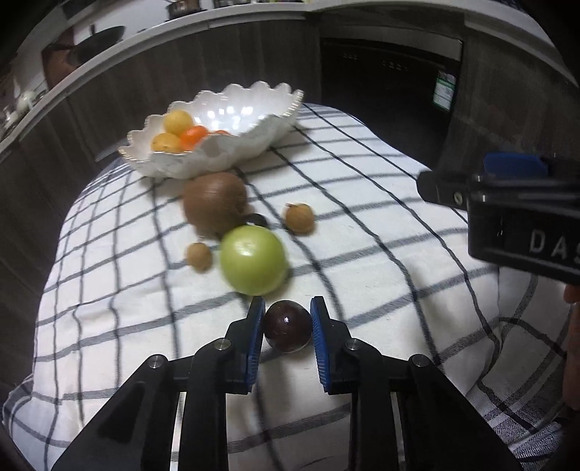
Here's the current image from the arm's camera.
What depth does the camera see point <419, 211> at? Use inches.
7.9 in
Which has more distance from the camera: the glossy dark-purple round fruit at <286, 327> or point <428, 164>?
point <428, 164>
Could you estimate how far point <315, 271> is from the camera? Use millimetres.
170 mm
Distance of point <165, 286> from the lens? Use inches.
6.6 in
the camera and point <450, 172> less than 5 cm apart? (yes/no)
no
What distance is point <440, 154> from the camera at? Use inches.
15.8 in
